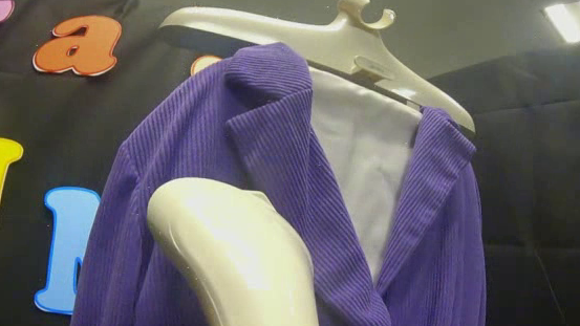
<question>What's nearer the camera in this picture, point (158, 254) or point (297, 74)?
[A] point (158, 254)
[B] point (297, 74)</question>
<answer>[A]</answer>
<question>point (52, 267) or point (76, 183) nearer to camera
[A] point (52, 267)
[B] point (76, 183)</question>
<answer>[A]</answer>
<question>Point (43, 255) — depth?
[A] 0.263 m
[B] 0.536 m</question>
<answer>[B]</answer>
